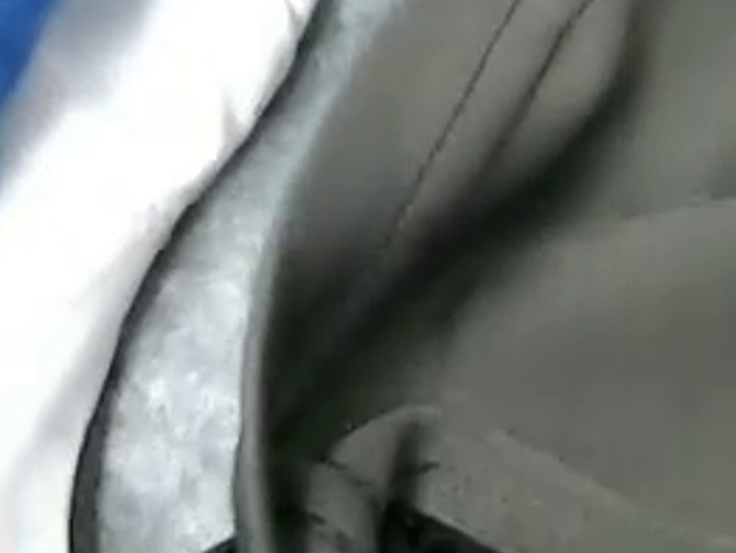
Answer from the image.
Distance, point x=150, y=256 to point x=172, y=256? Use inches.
0.3 inches
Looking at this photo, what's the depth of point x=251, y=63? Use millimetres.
171 millimetres
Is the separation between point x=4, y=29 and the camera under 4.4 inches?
nope
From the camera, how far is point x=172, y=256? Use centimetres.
18.3 centimetres
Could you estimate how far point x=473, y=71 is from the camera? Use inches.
5.8 inches
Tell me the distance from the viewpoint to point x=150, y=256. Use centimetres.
17.5 centimetres
